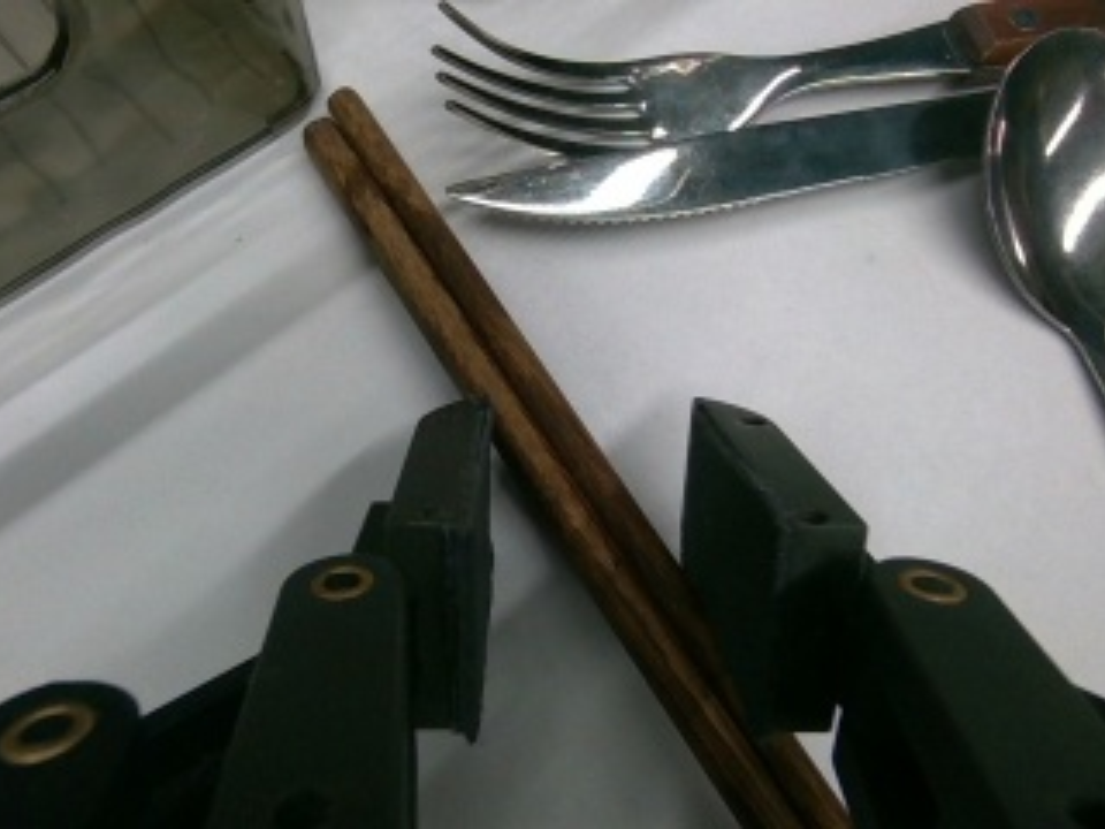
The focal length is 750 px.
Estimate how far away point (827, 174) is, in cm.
13.2
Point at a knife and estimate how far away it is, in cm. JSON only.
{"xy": [719, 170], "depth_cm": 13.1}
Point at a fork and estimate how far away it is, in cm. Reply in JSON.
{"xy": [602, 105], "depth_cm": 13.5}
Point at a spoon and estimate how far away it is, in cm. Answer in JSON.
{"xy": [1072, 129], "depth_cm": 12.5}
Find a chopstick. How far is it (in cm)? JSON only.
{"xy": [623, 561], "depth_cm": 10.4}
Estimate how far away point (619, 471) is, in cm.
11.7
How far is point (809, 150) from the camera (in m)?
0.134
